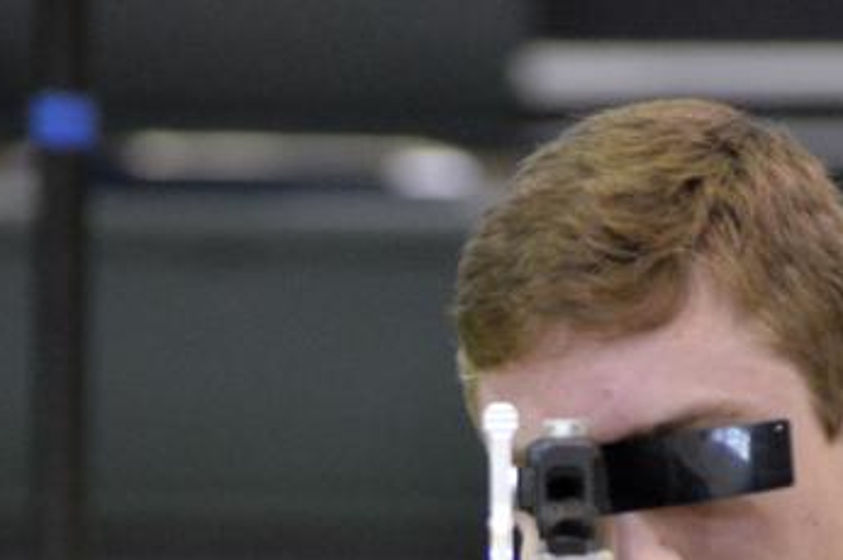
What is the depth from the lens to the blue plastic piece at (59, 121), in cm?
932.8
